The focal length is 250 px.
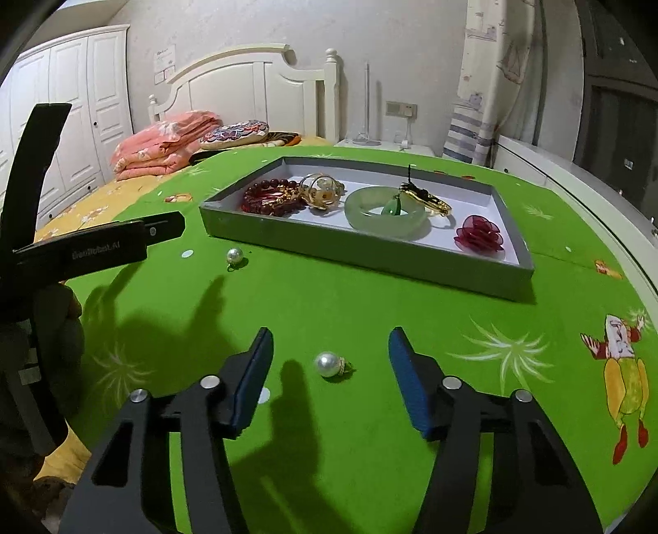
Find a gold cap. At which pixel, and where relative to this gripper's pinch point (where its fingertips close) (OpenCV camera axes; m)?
[329, 364], offset (-0.002, 0.010, -0.009)

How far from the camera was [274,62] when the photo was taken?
1.075 metres

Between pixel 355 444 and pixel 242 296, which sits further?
pixel 242 296

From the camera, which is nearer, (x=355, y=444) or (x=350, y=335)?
(x=355, y=444)

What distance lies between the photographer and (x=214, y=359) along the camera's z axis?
0.133 m

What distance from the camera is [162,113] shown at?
1.395 m

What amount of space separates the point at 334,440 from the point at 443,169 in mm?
440

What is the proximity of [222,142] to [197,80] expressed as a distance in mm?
836

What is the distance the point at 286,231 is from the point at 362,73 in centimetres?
137.4

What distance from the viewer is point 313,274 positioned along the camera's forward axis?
0.617ft

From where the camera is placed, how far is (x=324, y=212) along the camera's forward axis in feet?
0.842

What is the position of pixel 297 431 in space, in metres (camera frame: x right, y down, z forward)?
(-0.016, 0.077, 0.103)

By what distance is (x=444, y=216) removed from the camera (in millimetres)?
225

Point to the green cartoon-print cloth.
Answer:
(329, 304)

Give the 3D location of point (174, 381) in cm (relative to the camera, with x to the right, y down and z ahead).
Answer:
(-9.3, 6.5, 11.9)

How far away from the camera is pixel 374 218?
0.213m

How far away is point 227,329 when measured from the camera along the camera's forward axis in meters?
0.151

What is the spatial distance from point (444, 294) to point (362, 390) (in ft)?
0.304

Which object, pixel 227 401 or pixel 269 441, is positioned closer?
pixel 227 401

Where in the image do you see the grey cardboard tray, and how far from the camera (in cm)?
[362, 247], 17.8 cm
